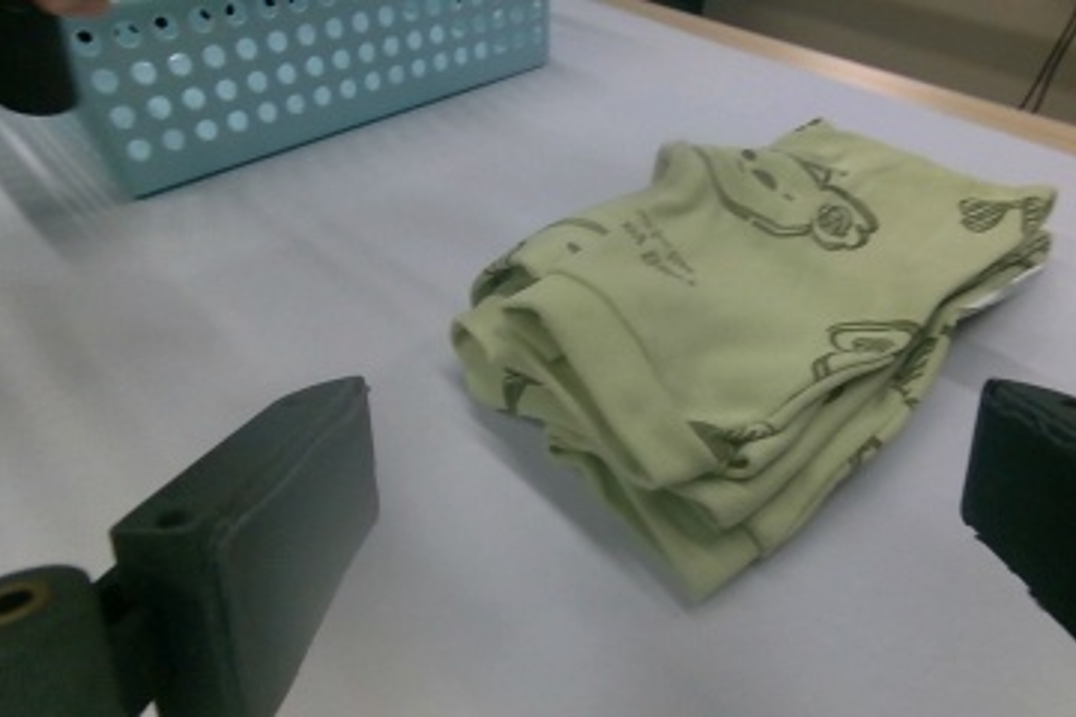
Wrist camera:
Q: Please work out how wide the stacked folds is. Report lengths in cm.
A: 11.9cm
